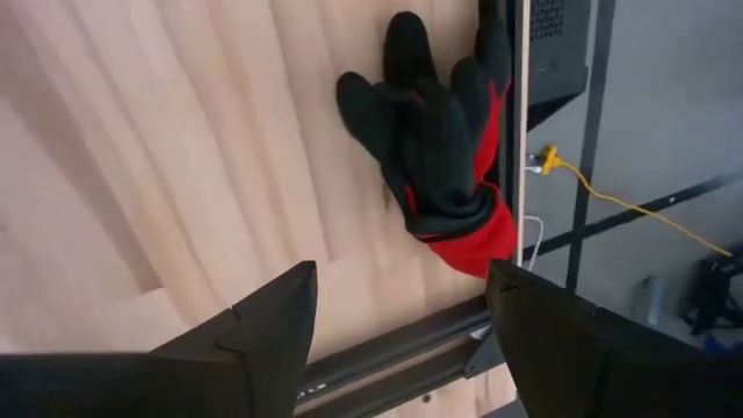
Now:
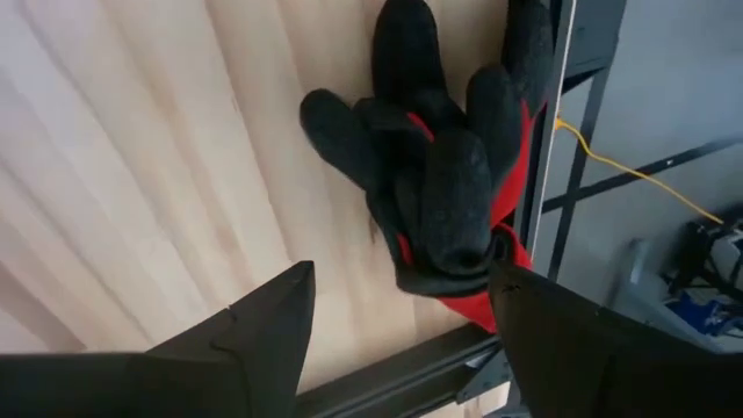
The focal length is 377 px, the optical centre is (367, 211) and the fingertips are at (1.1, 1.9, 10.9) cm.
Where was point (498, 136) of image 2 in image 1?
[473, 101]
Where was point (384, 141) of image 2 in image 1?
[393, 115]
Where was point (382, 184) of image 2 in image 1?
[392, 149]
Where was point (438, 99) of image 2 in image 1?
[430, 82]
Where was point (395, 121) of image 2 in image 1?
[400, 95]
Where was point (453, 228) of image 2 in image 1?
[445, 169]
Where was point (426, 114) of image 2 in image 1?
[422, 89]
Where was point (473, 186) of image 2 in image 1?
[455, 129]
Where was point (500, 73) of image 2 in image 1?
[474, 63]
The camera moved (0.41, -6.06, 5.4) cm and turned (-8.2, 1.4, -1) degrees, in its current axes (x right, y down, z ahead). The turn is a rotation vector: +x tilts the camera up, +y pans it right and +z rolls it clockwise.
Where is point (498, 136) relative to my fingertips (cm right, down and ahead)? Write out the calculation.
Same point in image 1: (473, 101)
Lens distortion: small
Corrected for the turn = (473, 101) rotated by (8.2, -1.4, 1) degrees = (471, 42)
Shift in y = 42 - 136 = -94 px
Pixels from centre = 42 - 211 = -169 px
Depth = (focal length * move down - pixels from centre * move ahead) / shift = (377 * (-6.06) - (-169) * 5.4) / (-94) = (-2284.62 - (-912.6)) / (-94) = -1372.02 / (-94) = 14.6 cm
Right of the camera = (x - centre x) * depth / focal length = (498 - 367) * 14.6 / 377 = 5.1 cm
Down from the camera = (y - centre y) * depth / focal length = (136 - 211) * 14.6 / 377 = -2.9 cm
Offset = (right, down, depth) - fingertips = (5.1, -2.9, 14.6) - (1.1, 1.9, 10.9) = (4.0, -4.8, 3.7) cm
Between the fingers? no
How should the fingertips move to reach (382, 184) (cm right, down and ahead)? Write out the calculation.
Same point in image 1: (392, 149)
Lens distortion: small
Corrected for the turn = (392, 149) rotated by (8.2, -1.4, 1) degrees = (385, 92)
Shift in y = 92 - 184 = -92 px
Pixels from centre = 92 - 211 = -119 px
Depth = (focal length * move down - pixels from centre * move ahead) / shift = (377 * (-6.06) - (-119) * 5.4) / (-92) = (-2284.62 - (-642.6)) / (-92) = -1642.02 / (-92) = 17.8 cm
Right of the camera = (x - centre x) * depth / focal length = (382 - 367) * 17.8 / 377 = 0.7 cm
Down from the camera = (y - centre y) * depth / focal length = (184 - 211) * 17.8 / 377 = -1.3 cm
Offset = (right, down, depth) - fingertips = (0.7, -1.3, 17.8) - (1.1, 1.9, 10.9) = (-0.4, -3.2, 6.9) cm
Between the fingers? no
